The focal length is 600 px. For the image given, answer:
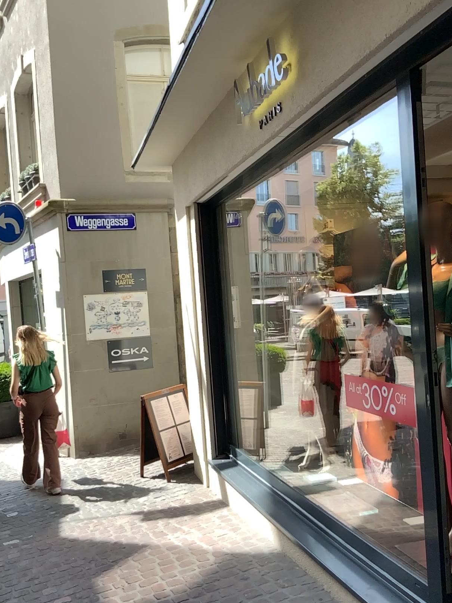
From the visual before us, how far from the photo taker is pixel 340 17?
2437 mm

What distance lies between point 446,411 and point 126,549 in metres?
2.29

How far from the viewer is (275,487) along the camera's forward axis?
411 centimetres

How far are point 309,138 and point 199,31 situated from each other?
762 millimetres

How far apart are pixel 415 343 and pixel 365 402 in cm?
56

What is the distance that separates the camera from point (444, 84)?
2.66 meters

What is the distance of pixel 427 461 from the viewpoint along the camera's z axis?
2347mm

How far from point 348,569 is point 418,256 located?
1.56 metres

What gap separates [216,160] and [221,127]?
26 cm

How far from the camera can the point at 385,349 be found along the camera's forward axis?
346cm

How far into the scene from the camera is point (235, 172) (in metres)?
3.92

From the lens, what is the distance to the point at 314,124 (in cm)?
298

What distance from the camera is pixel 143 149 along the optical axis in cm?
483

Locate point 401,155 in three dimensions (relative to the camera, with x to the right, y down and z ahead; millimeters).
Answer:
(697, -579, 2393)

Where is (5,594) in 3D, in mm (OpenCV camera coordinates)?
(-1279, 1695, 3447)

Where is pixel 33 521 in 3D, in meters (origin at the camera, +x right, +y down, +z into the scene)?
(-1.56, 1.77, 4.82)

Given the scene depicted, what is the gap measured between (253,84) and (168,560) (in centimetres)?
283

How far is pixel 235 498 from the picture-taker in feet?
14.9
